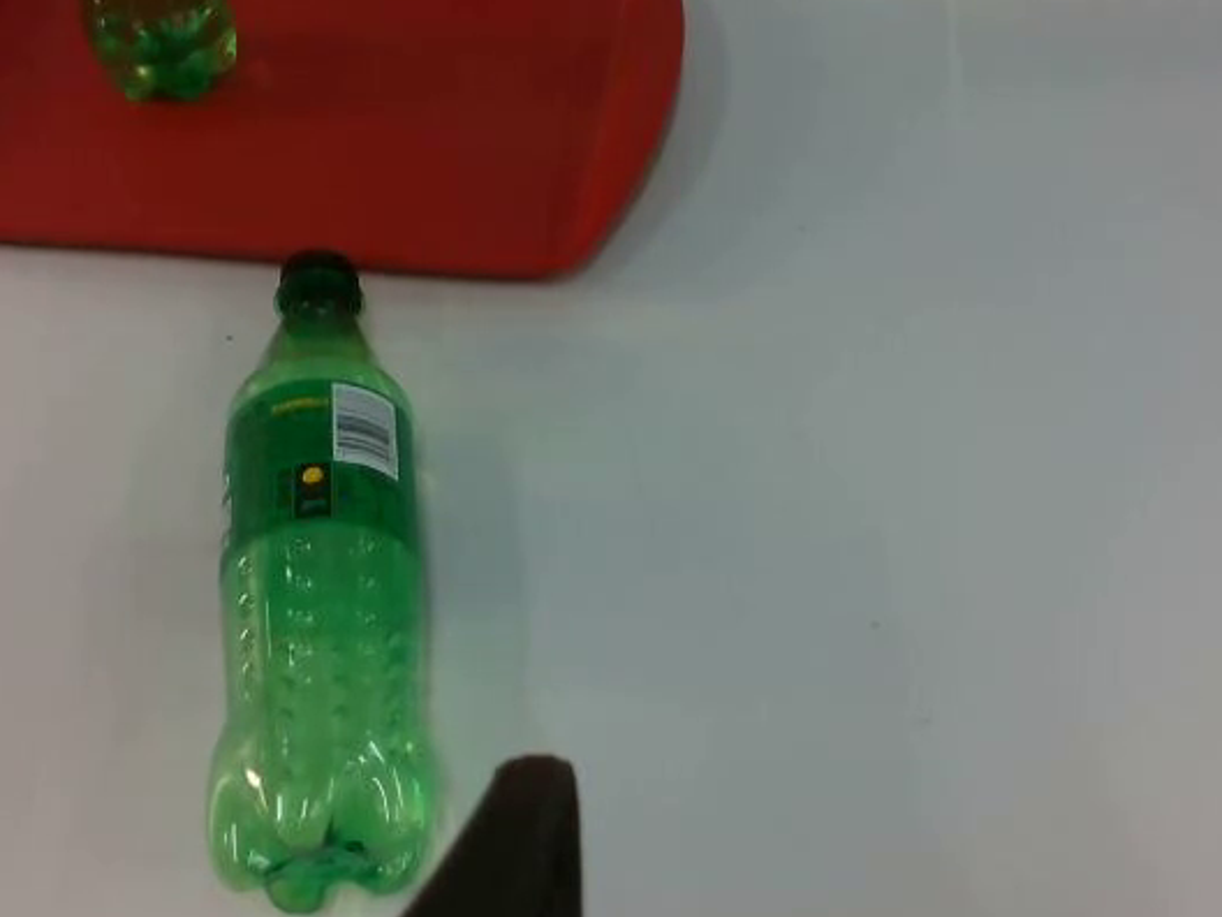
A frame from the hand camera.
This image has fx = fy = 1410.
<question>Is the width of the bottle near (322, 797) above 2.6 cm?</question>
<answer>Yes</answer>
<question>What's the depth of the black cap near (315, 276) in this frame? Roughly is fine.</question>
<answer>Roughly 52 cm</answer>
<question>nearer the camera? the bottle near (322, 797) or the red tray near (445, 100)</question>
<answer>The bottle</answer>
